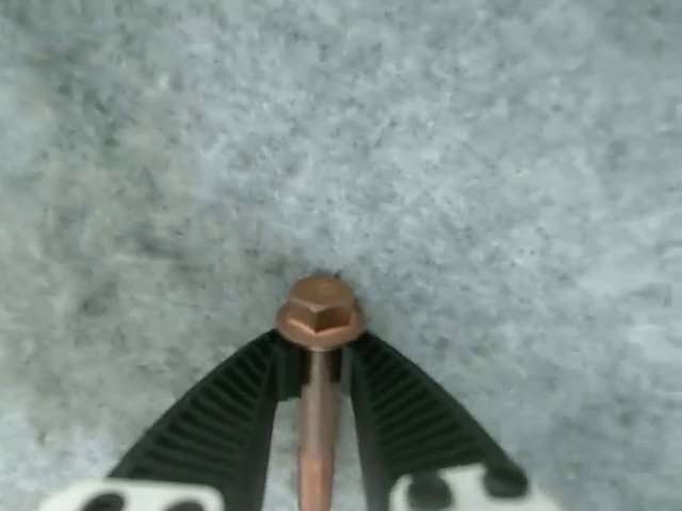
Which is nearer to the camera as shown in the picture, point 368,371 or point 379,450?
point 379,450

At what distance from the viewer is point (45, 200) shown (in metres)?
0.12

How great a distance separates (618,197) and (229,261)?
0.09 meters

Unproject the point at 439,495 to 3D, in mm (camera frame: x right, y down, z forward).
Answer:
(15, 37, 74)

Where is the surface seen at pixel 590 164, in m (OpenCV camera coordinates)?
(0.053, -0.019, 0.101)

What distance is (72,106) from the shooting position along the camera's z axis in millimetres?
108

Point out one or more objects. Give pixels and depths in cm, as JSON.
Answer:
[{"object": "held bolt", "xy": [317, 318], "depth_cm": 10.8}]

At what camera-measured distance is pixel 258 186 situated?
0.362 feet

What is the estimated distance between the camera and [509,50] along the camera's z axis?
9.5cm

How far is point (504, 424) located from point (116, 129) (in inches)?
4.73

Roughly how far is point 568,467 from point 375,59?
11.6 cm

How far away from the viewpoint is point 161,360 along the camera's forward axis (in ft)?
0.43

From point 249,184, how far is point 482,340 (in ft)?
0.22

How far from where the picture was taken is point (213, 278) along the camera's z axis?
12.0cm

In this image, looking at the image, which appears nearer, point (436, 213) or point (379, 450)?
point (379, 450)

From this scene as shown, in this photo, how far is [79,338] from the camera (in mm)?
131

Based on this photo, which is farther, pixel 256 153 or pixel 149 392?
pixel 149 392

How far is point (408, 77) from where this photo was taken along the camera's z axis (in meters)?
0.10
